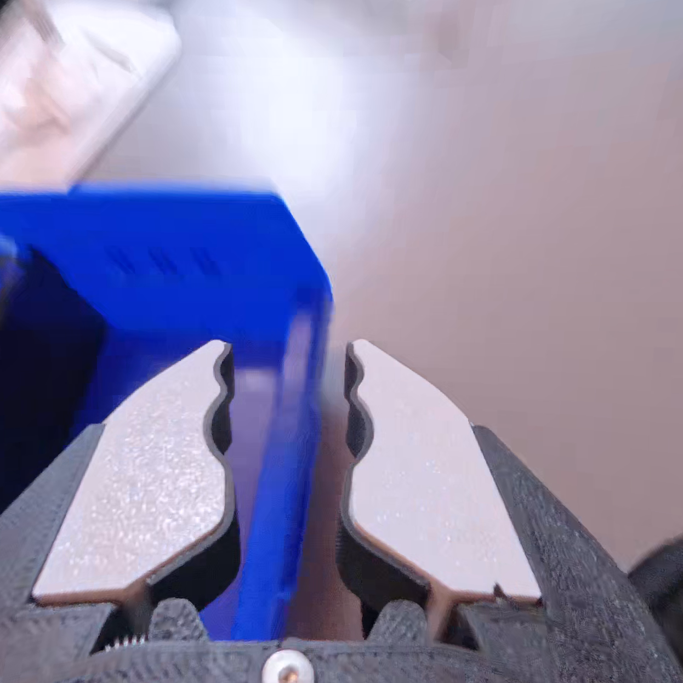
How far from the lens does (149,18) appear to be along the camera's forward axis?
0.407 metres

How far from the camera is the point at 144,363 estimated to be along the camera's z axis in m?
0.263

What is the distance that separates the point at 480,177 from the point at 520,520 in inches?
10.27

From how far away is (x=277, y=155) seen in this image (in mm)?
323

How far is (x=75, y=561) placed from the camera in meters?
0.059

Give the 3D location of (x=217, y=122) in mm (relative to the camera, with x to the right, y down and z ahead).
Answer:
(-99, -165, 344)

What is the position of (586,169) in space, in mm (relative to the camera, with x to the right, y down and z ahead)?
(140, -98, 289)

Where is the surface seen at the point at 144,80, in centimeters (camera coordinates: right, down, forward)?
(-16.7, -21.3, 36.8)

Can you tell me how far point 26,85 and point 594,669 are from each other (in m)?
0.512

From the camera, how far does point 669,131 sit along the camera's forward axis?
0.294 meters

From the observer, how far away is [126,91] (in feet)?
1.194

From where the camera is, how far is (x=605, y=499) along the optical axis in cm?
21.2

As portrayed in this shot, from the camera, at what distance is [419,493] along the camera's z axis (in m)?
0.078

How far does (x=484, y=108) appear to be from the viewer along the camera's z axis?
31.8 cm
